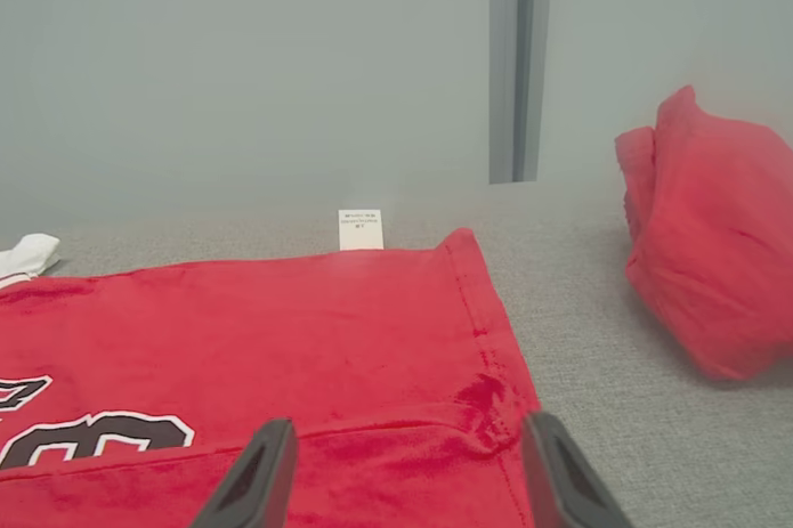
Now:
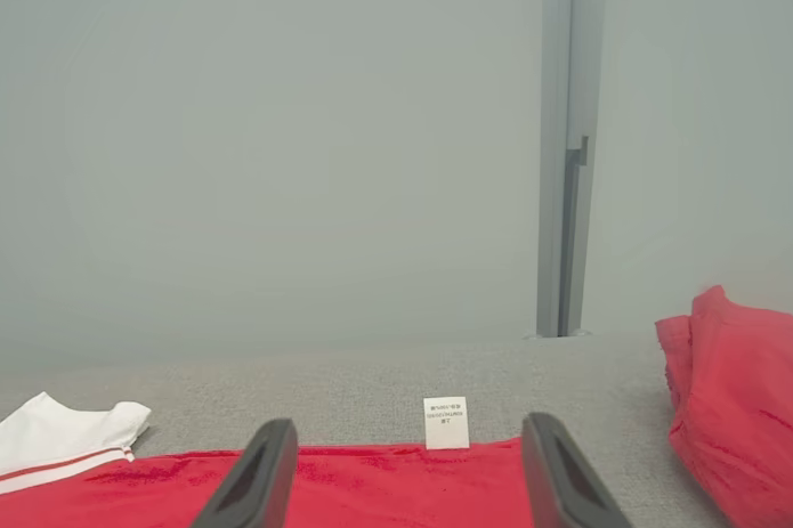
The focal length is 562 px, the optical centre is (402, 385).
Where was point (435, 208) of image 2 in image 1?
[370, 40]
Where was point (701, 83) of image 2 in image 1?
out of view
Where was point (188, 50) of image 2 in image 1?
out of view
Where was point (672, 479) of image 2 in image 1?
[627, 318]
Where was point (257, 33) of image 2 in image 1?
out of view
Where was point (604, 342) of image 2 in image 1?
[558, 183]
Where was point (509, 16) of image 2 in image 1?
out of view
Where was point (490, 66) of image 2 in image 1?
out of view
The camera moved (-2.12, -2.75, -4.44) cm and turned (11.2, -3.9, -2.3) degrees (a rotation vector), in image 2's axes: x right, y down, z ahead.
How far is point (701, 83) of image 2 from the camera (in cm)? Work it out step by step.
Same point in image 1: out of view, so can't triangulate
Estimated depth ~ 66.2 cm
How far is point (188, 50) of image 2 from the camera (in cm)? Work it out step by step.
Same point in image 1: out of view, so can't triangulate
Estimated depth ~ 66.1 cm
